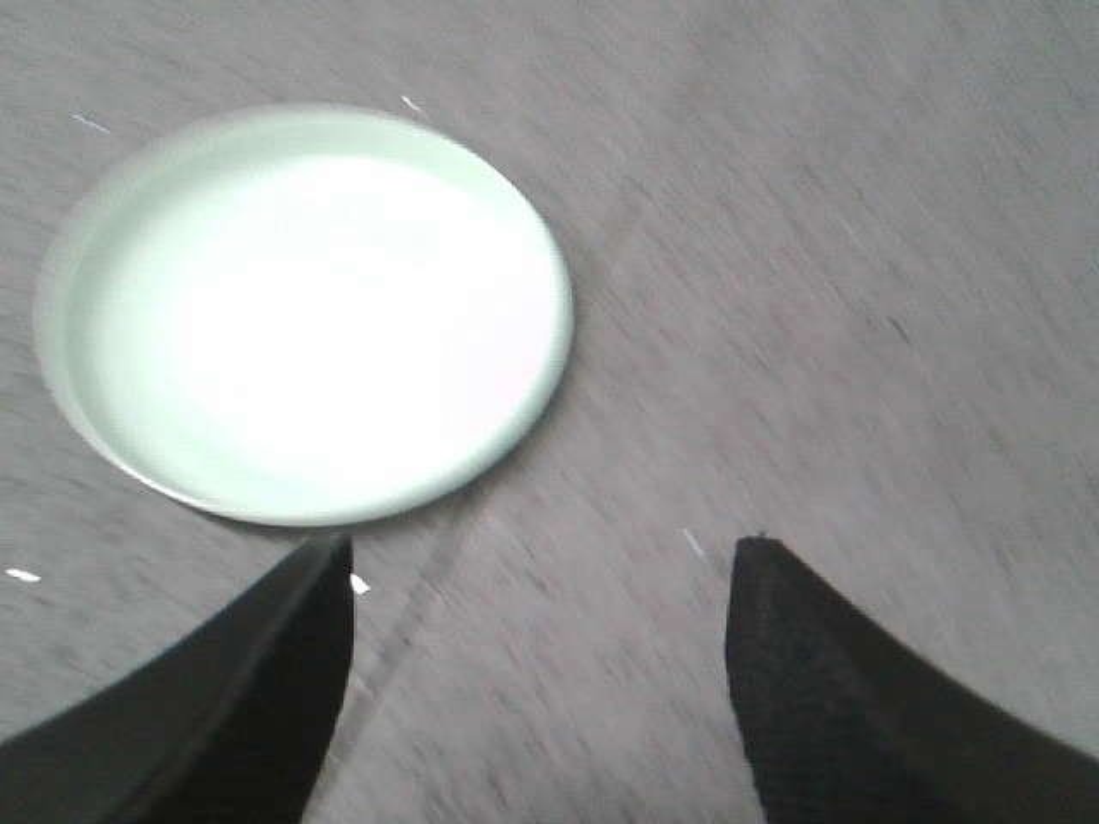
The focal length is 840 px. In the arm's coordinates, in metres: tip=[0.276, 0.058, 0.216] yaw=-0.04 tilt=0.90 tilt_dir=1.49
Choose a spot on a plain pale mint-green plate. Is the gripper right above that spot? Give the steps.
Plain pale mint-green plate: pixel (303, 313)
Spot straight below the gripper: (509, 741)
Offset right in the image ≈ -0.083 m
Offset up in the image ≈ 0.152 m
Image right, in the arm's axes = (cos(yaw), sin(yaw)) = (cos(-0.04), sin(-0.04)) = (0.999, -0.040)
Image up, in the arm's axes = (-sin(yaw), cos(yaw)) = (0.040, 0.999)
Move = offset right × image right + offset up × image up = -0.083 × (0.999, -0.040) + 0.152 × (0.040, 0.999) = (-0.077, 0.155) m
Target = tip + move = (0.276, 0.058) + (-0.077, 0.155) = (0.199, 0.213) m
Distance to move = √((-0.077)² + 0.155²) = 0.173 m
Lined up (within 0.02 m)? 0.173 ≥ 0.02, so no
